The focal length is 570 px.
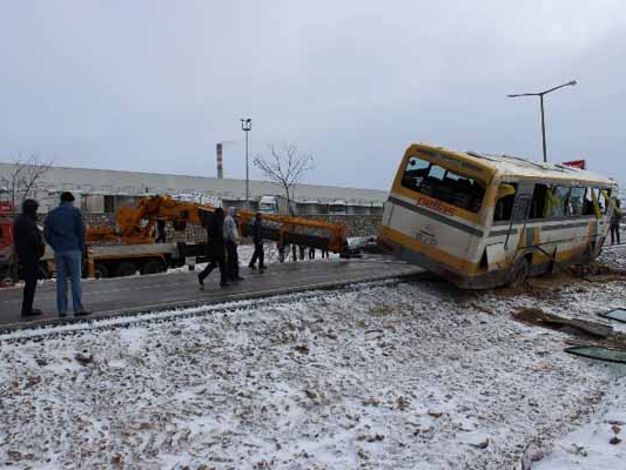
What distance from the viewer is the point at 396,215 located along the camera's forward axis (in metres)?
13.4

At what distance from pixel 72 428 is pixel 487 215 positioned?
9078mm

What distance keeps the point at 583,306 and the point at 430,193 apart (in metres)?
4.54

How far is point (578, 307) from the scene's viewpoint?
43.4ft

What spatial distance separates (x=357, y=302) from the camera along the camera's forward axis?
11048 millimetres

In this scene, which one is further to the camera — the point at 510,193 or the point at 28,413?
the point at 510,193

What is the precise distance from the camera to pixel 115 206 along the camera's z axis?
5141cm

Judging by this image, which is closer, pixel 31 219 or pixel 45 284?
pixel 31 219

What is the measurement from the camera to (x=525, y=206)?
13.2m

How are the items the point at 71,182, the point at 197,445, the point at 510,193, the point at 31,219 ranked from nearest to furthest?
the point at 197,445 → the point at 31,219 → the point at 510,193 → the point at 71,182

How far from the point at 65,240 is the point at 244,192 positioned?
59.1 meters

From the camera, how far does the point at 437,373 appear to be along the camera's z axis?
824cm

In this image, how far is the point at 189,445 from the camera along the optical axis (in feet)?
18.0

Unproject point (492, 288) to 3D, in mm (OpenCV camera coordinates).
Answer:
(4325, 1287, 13820)

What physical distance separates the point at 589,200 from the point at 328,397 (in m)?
12.9

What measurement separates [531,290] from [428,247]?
10.9 feet

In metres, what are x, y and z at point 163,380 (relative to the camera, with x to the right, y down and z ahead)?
(-1.74, 1.69, 6.61)

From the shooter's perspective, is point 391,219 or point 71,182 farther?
point 71,182

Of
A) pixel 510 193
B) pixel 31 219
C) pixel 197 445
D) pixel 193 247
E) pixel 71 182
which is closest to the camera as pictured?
pixel 197 445

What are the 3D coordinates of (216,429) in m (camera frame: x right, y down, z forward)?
(-0.98, 1.98, 5.80)

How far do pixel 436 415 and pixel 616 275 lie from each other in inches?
549

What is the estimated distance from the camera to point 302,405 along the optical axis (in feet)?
21.5

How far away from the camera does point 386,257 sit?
21.3 m
